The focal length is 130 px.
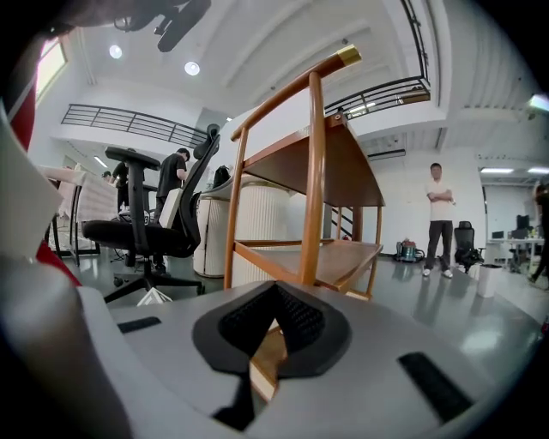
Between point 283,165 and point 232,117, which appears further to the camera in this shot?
point 232,117

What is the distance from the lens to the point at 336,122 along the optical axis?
0.414 feet

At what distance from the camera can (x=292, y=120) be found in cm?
113.4

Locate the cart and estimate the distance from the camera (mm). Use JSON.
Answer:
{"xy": [312, 171], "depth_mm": 131}

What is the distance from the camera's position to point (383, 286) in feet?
3.139

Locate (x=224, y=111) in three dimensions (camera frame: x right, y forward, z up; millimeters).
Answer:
(-2034, 4026, 4312)

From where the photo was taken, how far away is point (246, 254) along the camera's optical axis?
259mm

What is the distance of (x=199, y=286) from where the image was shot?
2.425 ft

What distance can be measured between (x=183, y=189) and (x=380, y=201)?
101.6 cm

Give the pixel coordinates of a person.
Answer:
[439,219]

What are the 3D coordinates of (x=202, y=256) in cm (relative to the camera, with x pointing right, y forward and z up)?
(-64.0, 101.3, -32.4)

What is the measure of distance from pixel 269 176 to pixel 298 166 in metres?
0.109

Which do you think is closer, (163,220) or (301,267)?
(301,267)

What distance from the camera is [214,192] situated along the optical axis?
0.910 metres

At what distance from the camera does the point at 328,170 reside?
0.262 meters

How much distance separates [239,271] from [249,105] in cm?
679.7

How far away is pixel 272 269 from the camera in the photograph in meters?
0.191

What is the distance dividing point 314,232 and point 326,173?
214 millimetres
